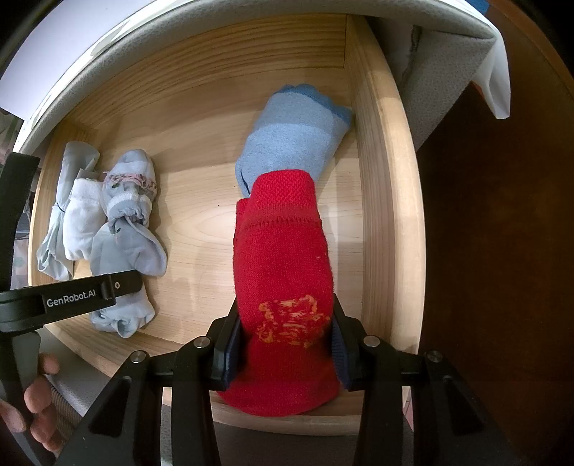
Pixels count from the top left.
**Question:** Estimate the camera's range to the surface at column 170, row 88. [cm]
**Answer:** About 16.8 cm

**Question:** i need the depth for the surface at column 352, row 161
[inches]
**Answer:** About 5.4 in

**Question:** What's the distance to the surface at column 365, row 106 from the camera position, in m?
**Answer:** About 0.104 m

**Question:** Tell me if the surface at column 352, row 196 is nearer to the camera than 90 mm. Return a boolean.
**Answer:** False

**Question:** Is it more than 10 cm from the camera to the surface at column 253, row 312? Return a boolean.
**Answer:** False

